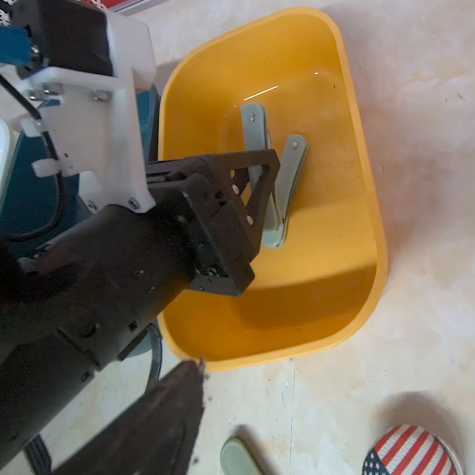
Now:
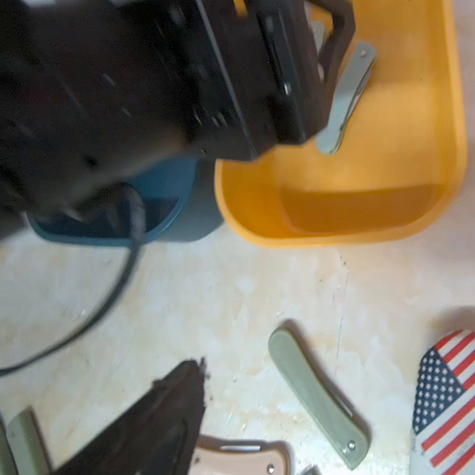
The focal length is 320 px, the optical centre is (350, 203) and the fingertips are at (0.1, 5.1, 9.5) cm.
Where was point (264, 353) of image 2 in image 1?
[218, 467]
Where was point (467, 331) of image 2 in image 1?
[405, 425]
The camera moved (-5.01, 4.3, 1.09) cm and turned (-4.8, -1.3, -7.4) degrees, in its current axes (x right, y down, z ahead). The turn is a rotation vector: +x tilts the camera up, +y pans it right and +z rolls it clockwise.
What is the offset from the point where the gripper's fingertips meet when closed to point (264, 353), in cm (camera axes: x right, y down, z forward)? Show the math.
Same point in image 1: (218, 467)
Lens distortion: small
With the camera's turn undone = (218, 467) rotated by (4.8, 1.3, 7.4) degrees = (205, 406)
Disparity in x = 205 − 264 = -59 px
Pixels from centre = 205 − 350 = -145 px
Depth = (focal length × move right − pixels from centre × move ahead) ÷ disparity = (320 × (-5.01) − (-145) × 1.09) ÷ (-59) = (-1603.2 − (-158.05)) ÷ (-59) = -1445.15 ÷ (-59) = 24.5 cm
Right of the camera ≈ -6.5 cm
Down from the camera ≈ 10.7 cm
From the fingertips = (right, down, depth) − fingertips = (-6.5, 10.7, 24.5) − (0.1, 5.1, 9.5) = (-6.6, 5.6, 15.0) cm
Is that point where the fingertips would close? no
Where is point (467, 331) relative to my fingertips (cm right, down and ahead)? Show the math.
Same point in image 1: (405, 425)
Lens distortion: small
With the camera's turn undone = (405, 425) rotated by (4.8, 1.3, 7.4) degrees = (383, 393)
Disparity in x = 383 − 467 = -84 px
Pixels from centre = 383 − 350 = 33 px
Depth = (focal length × move right − pixels from centre × move ahead) ÷ disparity = (320 × (-5.01) − 33 × 1.09) ÷ (-84) = (-1603.2 − 35.97) ÷ (-84) = -1639.17 ÷ (-84) = 19.5 cm
Right of the camera ≈ 7.1 cm
Down from the camera ≈ 7.3 cm
From the fingertips = (right, down, depth) − fingertips = (7.1, 7.3, 19.5) − (0.1, 5.1, 9.5) = (7.0, 2.2, 10.0) cm
Is that point where the fingertips would close? no
